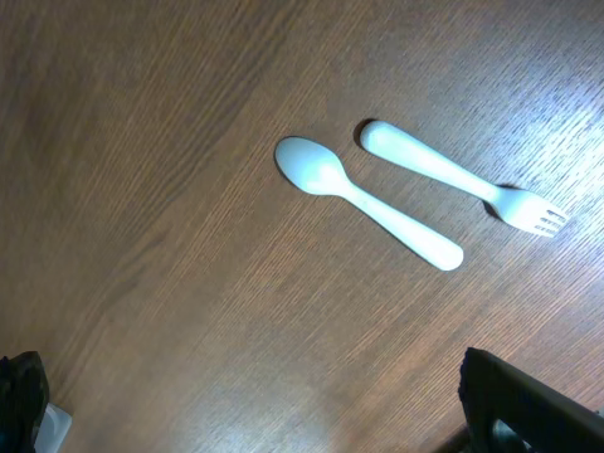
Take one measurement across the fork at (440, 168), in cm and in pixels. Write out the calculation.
Actual size ≈ 15.8 cm
Edge pixels: (362, 129), (560, 228)
Size in the image = √((560 - 362)² + (228 - 129)²) = 221 px
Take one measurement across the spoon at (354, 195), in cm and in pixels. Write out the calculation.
Actual size ≈ 16.0 cm
Edge pixels: (277, 144), (457, 264)
Size in the image = √((457 - 277)² + (264 - 144)²) = 216 px
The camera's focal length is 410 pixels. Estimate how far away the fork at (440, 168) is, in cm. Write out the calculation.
Distance = focal length × actual size / size in the image = 410 × 15.8 / 221 = 29.3 cm
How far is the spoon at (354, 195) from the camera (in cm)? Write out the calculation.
Distance = focal length × actual size / size in the image = 410 × 16.0 / 216 = 30.4 cm
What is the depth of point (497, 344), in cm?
32.6
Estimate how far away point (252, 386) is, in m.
0.366
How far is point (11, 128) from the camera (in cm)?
30.7
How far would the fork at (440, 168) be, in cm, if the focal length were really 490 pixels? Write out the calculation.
Distance = focal length × actual size / size in the image = 490 × 15.8 / 221 = 35.0 cm
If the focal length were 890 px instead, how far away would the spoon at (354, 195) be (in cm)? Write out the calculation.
Distance = focal length × actual size / size in the image = 890 × 16.0 / 216 = 65.9 cm
